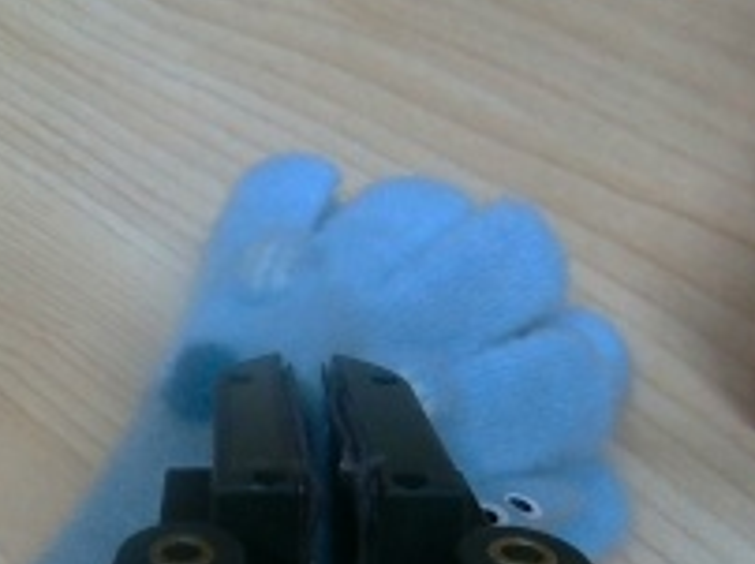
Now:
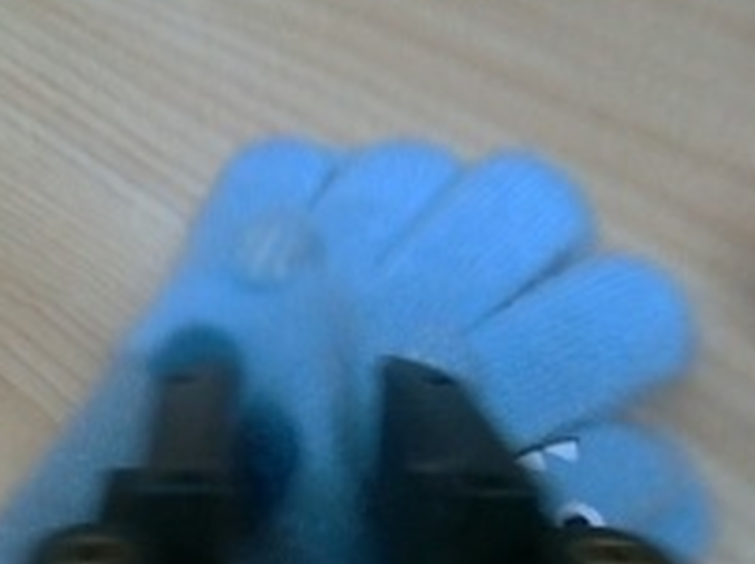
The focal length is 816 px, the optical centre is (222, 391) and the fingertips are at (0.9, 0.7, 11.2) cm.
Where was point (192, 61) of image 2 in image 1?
[180, 105]
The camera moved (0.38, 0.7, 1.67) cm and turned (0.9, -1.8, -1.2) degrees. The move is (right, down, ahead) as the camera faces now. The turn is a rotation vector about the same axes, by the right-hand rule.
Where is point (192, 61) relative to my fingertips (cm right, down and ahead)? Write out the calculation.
Match in image 1: (180, 105)
Lens distortion: small
Without the rotation = (180, 105) rotated by (-0.9, 1.8, 1.2) degrees = (212, 119)
Parallax in y = 119 - 61 = 58 px
Pixels from centre = 119 - 391 = -272 px
Depth = (focal length * move down - pixels from centre * move ahead) / parallax = (816 * 0.7 - (-272) * 1.67) / 58 = (571.2 - (-454.24)) / 58 = 1025.44 / 58 = 17.7 cm
Right of the camera = (x - centre x) * depth / focal length = (192 - 222) * 17.7 / 816 = -0.7 cm
Down from the camera = (y - centre y) * depth / focal length = (61 - 391) * 17.7 / 816 = -7.2 cm
Offset = (right, down, depth) - fingertips = (-0.7, -7.2, 17.7) - (0.9, 0.7, 11.2) = (-1.6, -7.9, 6.5) cm
Between the fingers? no
